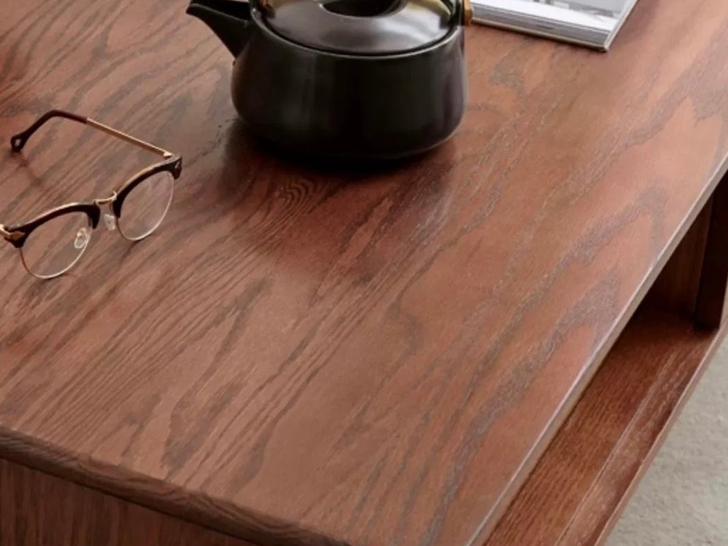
The z-distance from the camera to the black teapot is 1.63 metres.
The z-distance from the camera to the eyeglass lens at 56,246 is 1.59 metres.
Along the camera's viewing axis, the eyeglasses is 1.61 metres out.
The teapot lid sits 1.68 metres from the camera.
Looking through the camera, the spot at 290,120 is about 1.64 metres away.
The front-to-back separation from the spot at 161,307 back to the spot at 709,439 is 0.52 metres.
